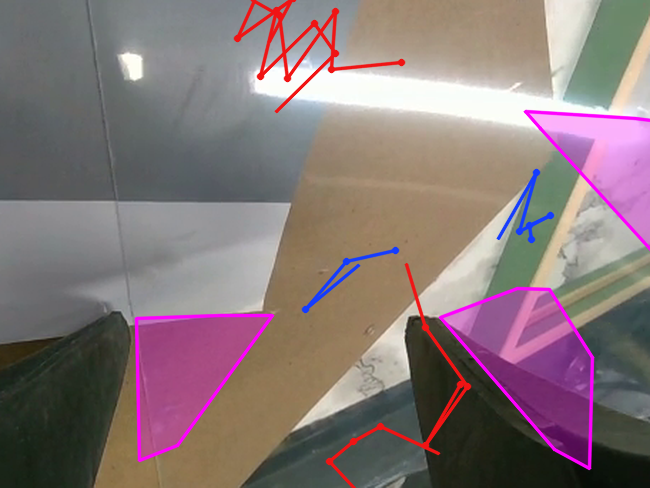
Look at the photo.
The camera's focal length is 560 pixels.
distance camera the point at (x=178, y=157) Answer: about 5.3 in
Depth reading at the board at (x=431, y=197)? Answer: about 8.3 in
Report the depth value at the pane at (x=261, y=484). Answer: about 9.9 in
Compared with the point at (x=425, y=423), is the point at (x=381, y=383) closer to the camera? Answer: no
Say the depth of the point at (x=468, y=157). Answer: about 8.4 in
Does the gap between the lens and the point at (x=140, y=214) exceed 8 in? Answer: no
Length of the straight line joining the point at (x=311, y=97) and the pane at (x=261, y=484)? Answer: about 7.2 in
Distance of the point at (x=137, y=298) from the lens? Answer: about 5.8 in
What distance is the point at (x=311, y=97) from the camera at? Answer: about 6.0 in
